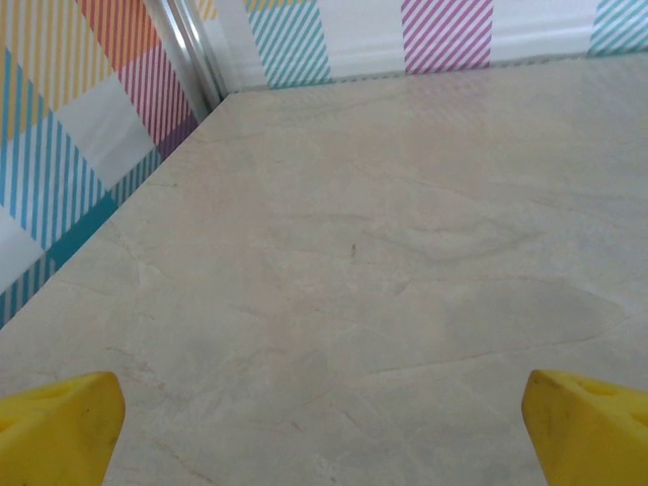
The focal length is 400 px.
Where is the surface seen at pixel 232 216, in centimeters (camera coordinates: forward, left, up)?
(29.9, 6.5, 2.1)

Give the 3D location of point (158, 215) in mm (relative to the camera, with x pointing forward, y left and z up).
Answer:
(325, 131, 24)

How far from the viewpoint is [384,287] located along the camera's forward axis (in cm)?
21.7

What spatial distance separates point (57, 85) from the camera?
0.35 metres

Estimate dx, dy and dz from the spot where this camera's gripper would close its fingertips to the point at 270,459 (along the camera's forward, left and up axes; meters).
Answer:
(0.071, 0.021, -0.054)

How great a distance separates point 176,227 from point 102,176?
155 millimetres

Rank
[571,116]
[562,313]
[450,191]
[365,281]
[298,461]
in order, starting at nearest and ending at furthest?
[298,461]
[562,313]
[365,281]
[450,191]
[571,116]

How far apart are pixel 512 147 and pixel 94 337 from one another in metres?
0.31

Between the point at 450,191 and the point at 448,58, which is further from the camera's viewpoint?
the point at 448,58

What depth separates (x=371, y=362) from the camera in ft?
0.61

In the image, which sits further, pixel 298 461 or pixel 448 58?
pixel 448 58

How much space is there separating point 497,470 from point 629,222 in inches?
6.12

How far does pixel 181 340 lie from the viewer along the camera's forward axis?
0.726ft

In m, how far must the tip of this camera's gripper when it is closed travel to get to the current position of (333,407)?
0.09

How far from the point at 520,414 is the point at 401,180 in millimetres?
173

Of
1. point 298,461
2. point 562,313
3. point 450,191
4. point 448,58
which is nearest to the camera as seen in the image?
point 298,461

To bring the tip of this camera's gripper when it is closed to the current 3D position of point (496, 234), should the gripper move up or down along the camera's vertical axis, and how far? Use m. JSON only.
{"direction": "up", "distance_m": 0.041}

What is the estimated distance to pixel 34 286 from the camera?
1.121 feet

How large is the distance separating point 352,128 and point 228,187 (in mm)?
124

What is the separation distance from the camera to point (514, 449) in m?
0.15

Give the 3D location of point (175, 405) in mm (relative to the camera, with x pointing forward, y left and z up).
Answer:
(192, 69, -78)

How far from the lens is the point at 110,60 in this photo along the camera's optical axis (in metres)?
0.40

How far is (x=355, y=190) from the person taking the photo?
0.944 feet

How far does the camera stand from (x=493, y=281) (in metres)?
0.20

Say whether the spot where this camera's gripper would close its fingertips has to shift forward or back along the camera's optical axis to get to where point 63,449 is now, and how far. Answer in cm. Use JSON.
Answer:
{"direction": "back", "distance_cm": 1.8}

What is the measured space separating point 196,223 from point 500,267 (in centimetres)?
21.3
